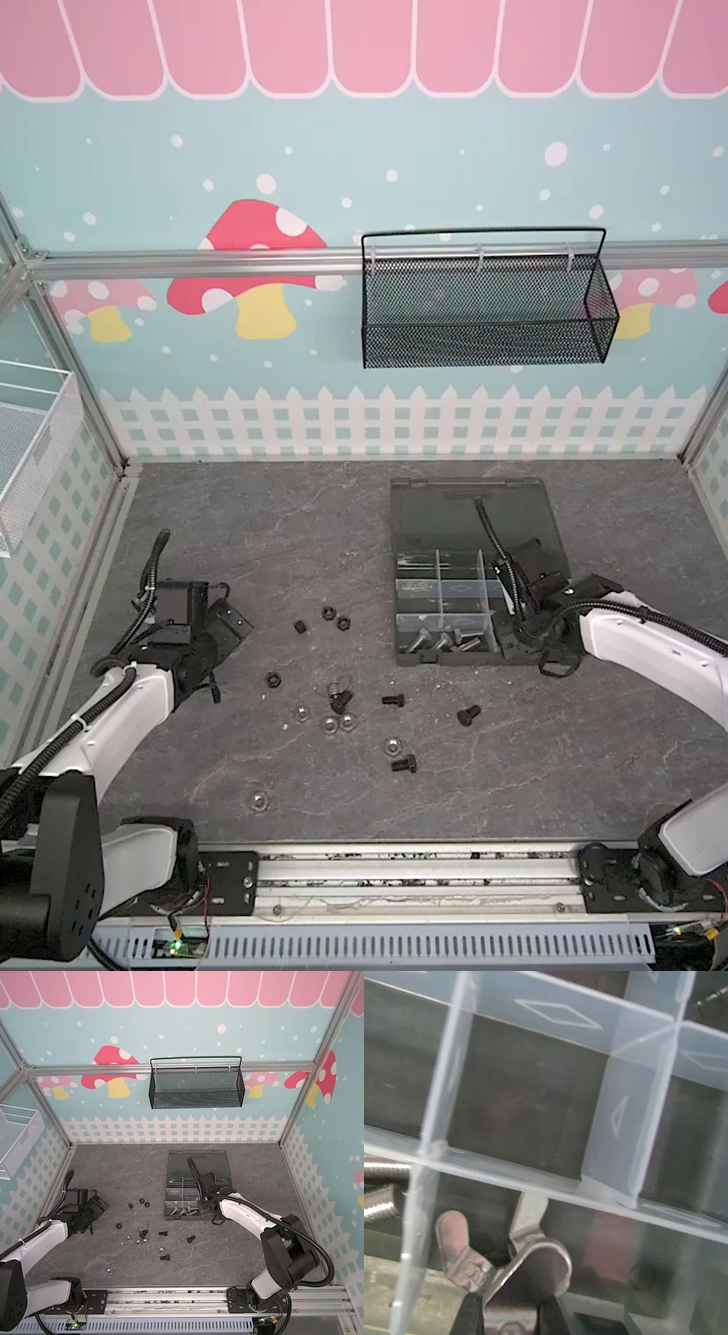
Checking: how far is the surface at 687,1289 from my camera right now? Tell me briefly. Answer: The surface at 687,1289 has a depth from the camera of 17.5 centimeters.
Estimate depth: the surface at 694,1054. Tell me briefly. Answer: The surface at 694,1054 has a depth from the camera of 13.3 centimeters.
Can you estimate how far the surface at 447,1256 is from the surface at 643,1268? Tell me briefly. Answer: The straight-line distance between the surface at 643,1268 and the surface at 447,1256 is 10.7 centimeters.
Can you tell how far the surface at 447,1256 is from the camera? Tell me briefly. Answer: From where the picture was taken, the surface at 447,1256 is about 13.7 centimeters away.
